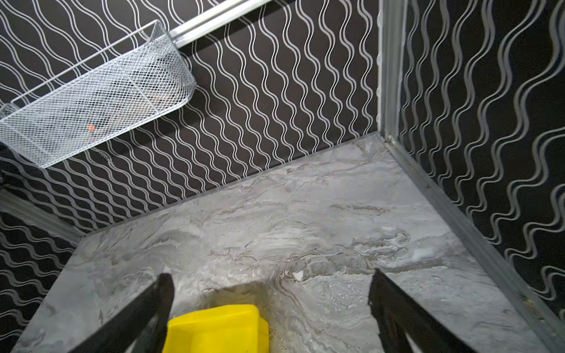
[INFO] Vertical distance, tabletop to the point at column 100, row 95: 369mm
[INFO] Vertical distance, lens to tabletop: 410mm
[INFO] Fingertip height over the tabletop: 315mm
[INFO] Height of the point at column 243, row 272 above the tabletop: 0mm
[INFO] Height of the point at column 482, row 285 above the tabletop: 0mm
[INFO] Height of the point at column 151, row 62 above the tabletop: 378mm
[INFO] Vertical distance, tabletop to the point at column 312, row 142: 20mm
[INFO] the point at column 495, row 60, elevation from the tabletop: 237mm
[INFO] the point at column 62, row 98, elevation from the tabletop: 391mm
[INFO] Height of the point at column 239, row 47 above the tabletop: 321mm
